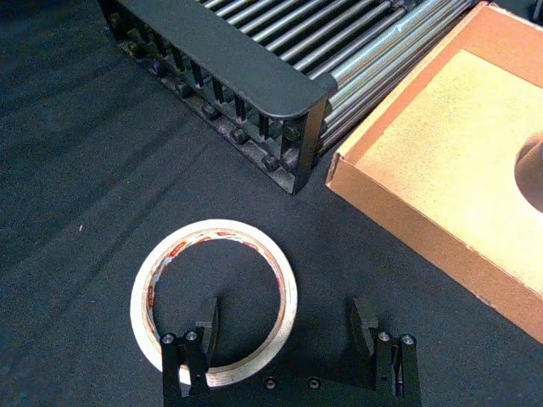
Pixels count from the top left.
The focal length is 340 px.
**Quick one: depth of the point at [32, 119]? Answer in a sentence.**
The camera is separated from the point at [32, 119] by 256 millimetres.

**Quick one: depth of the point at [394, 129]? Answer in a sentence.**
The camera is separated from the point at [394, 129] by 253 millimetres.

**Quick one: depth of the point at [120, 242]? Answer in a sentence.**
The camera is separated from the point at [120, 242] by 210 millimetres.

